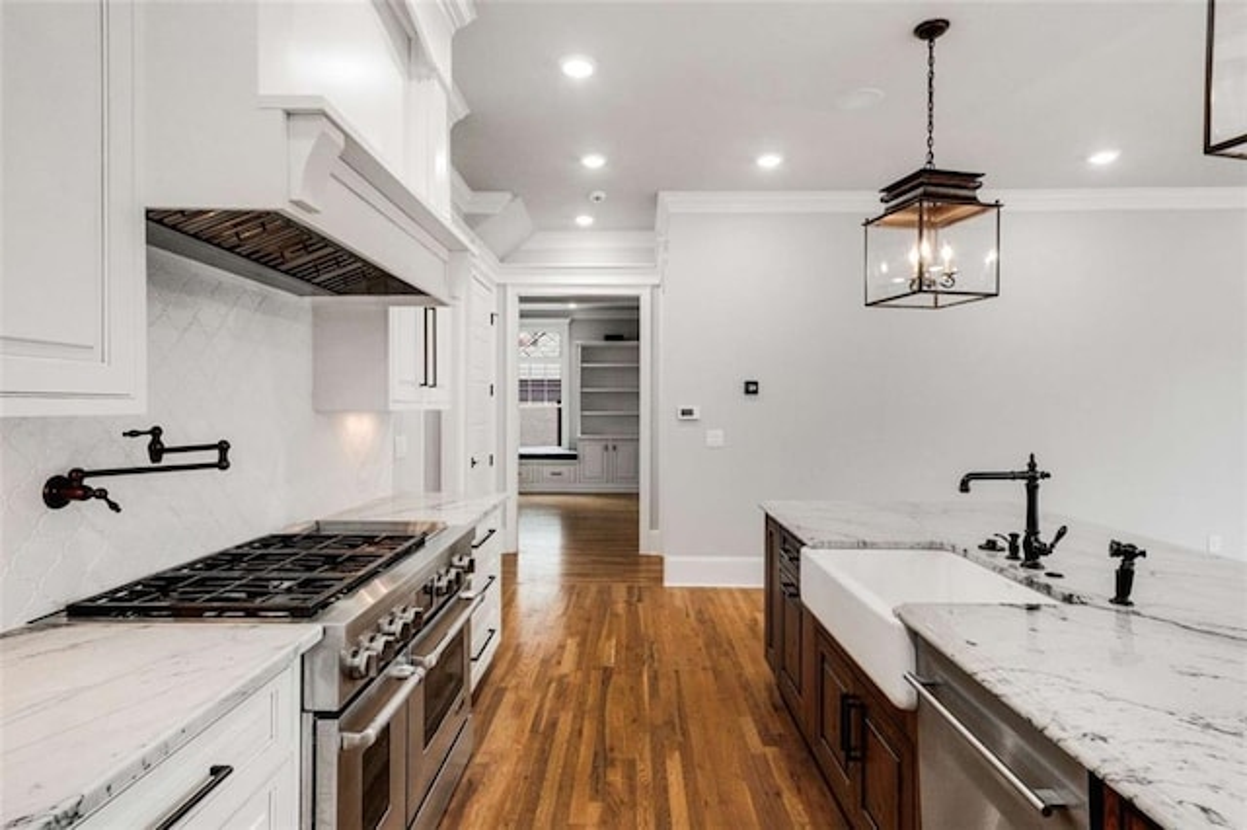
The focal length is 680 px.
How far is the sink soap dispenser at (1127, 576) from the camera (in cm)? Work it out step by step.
Endpoints: (1129, 543), (1116, 604)
True span ≈ 14.8 cm
Span in pixels = √((1129 − 1116)² + (604 − 543)²) = 62 px
Distance = focal length × true span ÷ span in pixels = 680 × 14.8 ÷ 62 = 162.3 cm
